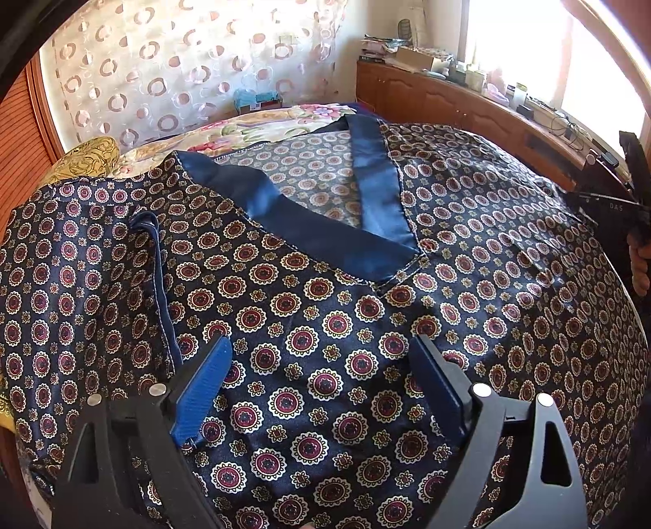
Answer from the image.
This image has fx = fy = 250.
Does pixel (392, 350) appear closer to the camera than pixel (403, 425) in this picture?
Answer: No.
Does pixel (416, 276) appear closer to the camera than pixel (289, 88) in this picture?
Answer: Yes.
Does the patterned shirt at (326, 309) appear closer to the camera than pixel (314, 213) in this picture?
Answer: Yes.
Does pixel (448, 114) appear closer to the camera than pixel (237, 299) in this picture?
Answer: No.
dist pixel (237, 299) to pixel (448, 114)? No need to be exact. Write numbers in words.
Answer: One thousand five hundred fifty-three millimetres.
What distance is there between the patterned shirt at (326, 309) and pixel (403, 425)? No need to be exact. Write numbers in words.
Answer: Sixty-five millimetres.
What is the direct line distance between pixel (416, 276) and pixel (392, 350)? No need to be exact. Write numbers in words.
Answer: Forty-eight millimetres.
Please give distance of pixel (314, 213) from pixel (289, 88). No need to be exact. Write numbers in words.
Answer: One thousand nine hundred fifteen millimetres.
